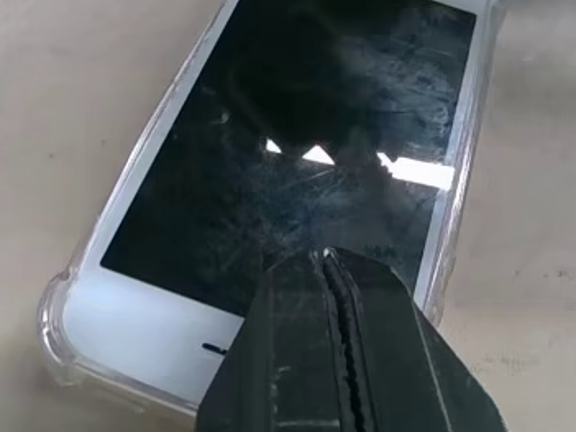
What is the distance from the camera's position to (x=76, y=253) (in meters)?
0.108

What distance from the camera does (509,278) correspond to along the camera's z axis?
107 millimetres

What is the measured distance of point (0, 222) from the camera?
0.369 feet

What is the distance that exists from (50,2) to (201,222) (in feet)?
0.238

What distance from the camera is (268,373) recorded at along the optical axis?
6.5 cm

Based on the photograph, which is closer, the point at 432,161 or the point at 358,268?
the point at 358,268

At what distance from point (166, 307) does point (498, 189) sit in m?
0.062

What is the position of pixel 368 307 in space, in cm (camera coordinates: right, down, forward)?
(1.0, 1.1, 7.8)

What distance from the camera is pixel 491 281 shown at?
0.352ft

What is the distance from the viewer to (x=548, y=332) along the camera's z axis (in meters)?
0.102

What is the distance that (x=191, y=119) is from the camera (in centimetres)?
12.2

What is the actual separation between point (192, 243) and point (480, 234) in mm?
49

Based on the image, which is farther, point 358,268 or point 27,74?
point 27,74

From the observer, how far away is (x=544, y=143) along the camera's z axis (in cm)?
12.3

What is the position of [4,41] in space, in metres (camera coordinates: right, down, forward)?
(-0.061, -0.037, 0.138)

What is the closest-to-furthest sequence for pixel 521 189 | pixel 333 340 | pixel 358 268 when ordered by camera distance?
pixel 333 340 < pixel 358 268 < pixel 521 189

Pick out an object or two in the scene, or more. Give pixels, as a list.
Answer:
- clear plastic phone case (61, 332)

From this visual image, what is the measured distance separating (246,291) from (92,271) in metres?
0.025
